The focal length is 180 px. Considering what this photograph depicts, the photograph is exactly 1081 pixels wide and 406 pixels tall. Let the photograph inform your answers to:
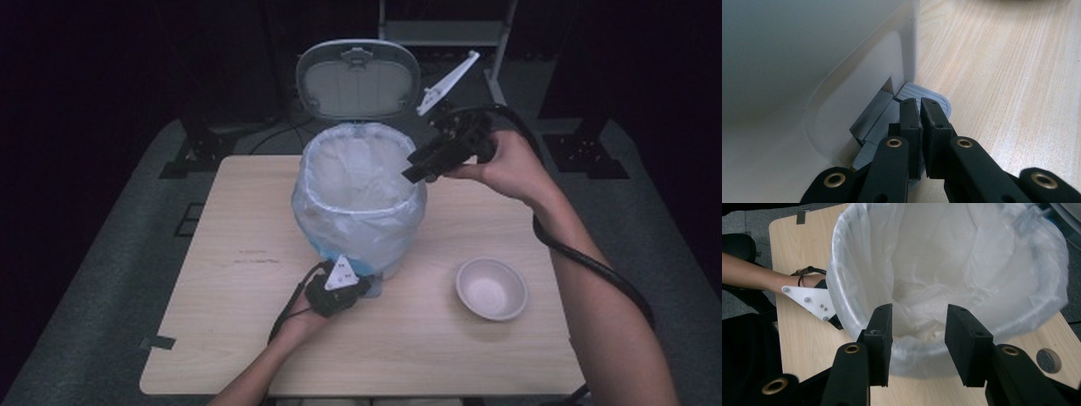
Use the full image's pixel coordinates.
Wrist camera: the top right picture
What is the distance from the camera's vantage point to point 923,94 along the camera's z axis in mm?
118

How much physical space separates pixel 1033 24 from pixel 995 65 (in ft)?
0.232

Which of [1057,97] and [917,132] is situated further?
[1057,97]

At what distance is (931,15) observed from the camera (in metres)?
0.203

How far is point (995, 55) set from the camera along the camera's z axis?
0.158 m

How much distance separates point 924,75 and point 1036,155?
0.093m

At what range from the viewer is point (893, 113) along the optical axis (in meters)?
0.109

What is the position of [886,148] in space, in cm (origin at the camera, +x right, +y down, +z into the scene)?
(-0.5, 1.6, 6.5)

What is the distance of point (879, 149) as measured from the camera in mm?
64

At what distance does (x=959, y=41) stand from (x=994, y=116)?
0.270ft

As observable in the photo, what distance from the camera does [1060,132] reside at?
0.114 m

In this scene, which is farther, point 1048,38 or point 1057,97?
point 1048,38

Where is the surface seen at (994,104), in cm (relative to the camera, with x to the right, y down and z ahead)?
(6.6, 0.2, 13.1)

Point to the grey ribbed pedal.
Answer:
(933,98)

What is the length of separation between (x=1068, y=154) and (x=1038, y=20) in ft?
0.450

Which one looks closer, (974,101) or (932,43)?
(974,101)

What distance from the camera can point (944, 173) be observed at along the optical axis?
7.5cm

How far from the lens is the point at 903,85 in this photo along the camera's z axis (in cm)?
12.1
